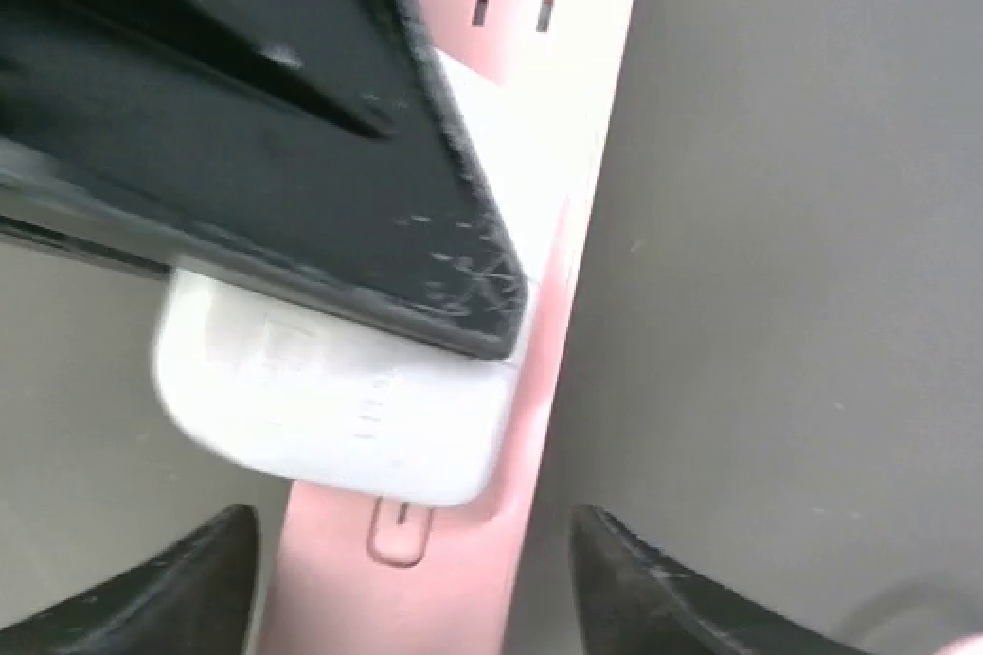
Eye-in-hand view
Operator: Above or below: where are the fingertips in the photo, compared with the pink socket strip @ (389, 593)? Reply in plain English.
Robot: The fingertips appear above the pink socket strip @ (389, 593) in the photo.
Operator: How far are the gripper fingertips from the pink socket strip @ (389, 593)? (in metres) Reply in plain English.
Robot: The straight-line distance between the gripper tips and the pink socket strip @ (389, 593) is 0.024 metres.
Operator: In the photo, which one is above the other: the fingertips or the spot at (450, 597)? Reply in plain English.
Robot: In the photo, the fingertips are above the spot at (450, 597).
